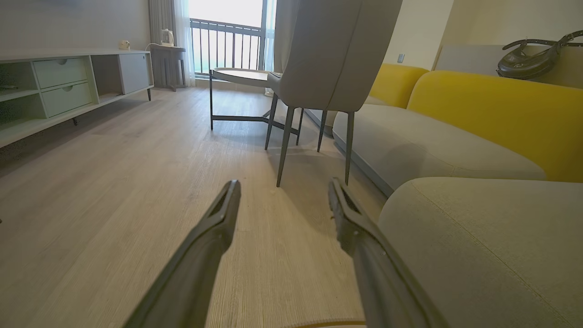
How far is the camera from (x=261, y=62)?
3.742m

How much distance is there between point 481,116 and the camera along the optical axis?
1.269 m

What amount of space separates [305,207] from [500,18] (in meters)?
2.339

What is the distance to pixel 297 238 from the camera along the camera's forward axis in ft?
2.705

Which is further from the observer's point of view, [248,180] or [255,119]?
[255,119]

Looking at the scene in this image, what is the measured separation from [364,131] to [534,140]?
0.787 m

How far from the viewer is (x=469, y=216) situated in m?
0.468

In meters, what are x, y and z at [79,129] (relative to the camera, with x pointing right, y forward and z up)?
(-1.495, 1.531, 0.187)

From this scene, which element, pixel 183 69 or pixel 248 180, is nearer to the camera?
pixel 248 180

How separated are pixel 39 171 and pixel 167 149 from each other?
0.595 m

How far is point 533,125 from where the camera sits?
1.011m

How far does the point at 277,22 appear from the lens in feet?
10.228

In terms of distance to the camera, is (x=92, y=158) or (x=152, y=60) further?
(x=152, y=60)

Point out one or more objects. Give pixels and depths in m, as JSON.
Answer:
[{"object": "grey chair", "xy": [328, 55], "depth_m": 0.883}, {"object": "round side table", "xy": [237, 75], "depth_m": 1.461}]

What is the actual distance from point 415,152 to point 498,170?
28.7 cm

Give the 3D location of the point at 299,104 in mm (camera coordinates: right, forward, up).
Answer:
(42, 1013, 235)

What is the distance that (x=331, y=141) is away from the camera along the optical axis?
6.119 feet

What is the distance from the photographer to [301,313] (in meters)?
0.579
